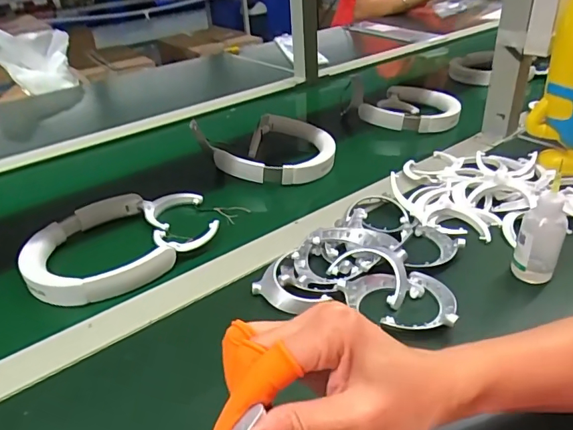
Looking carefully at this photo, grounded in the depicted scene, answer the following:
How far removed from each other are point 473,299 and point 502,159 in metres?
0.276

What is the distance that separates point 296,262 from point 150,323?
14.5 centimetres

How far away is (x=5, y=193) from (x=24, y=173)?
40 mm

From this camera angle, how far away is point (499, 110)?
675 millimetres

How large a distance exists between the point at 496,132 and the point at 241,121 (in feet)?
1.424

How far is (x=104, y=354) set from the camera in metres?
0.383

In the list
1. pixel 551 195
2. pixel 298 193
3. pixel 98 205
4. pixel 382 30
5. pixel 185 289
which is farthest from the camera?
pixel 382 30

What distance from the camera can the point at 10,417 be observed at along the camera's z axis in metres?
0.342

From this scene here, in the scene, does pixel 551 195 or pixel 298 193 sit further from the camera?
pixel 298 193

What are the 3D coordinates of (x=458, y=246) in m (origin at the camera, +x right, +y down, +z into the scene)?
(0.167, 0.030, 0.457)

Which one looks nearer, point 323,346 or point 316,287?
point 323,346

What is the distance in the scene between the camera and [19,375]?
0.372 metres

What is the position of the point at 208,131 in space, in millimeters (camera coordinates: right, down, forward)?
(-144, -154, 870)

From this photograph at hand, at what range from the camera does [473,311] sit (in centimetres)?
40.5

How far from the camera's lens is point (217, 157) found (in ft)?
2.082

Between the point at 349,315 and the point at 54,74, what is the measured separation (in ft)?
4.030

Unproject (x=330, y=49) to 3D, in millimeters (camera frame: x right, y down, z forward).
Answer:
(141, -532, 1514)

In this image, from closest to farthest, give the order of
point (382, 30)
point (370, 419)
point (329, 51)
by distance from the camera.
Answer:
1. point (370, 419)
2. point (382, 30)
3. point (329, 51)

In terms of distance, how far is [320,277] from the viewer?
440 mm

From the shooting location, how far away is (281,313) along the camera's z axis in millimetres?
415

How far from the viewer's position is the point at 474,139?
0.704 meters

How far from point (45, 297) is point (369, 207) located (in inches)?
13.96

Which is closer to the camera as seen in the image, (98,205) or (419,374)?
(419,374)
